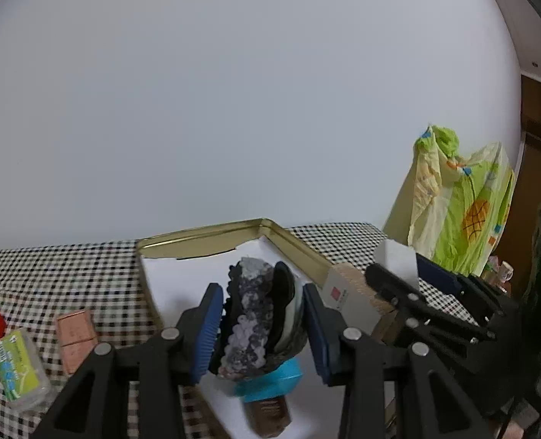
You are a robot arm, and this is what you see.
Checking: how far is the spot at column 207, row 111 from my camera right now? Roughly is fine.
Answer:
29 centimetres.
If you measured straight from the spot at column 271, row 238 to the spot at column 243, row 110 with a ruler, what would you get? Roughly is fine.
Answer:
About 19 centimetres, straight-line.
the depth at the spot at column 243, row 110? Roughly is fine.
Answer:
It's 31 centimetres away.
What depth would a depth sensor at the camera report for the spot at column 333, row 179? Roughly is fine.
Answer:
About 44 centimetres.
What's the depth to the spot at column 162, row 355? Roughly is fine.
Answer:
I'd estimate 6 centimetres.
